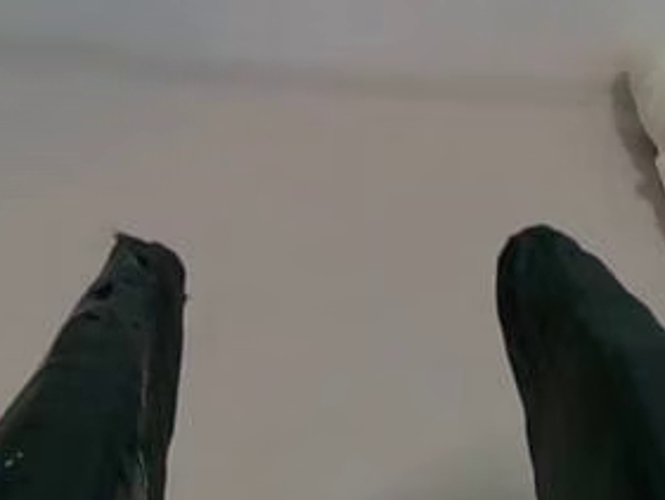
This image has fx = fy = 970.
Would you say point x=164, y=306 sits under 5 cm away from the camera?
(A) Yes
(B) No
(B) No
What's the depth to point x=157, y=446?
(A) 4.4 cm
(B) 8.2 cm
(B) 8.2 cm
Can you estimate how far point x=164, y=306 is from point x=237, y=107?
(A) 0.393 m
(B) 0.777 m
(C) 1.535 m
(B) 0.777 m
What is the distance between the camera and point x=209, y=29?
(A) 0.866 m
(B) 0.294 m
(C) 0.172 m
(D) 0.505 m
(A) 0.866 m
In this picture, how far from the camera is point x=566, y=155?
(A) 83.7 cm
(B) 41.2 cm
(A) 83.7 cm
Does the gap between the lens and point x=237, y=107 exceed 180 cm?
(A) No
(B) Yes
(A) No
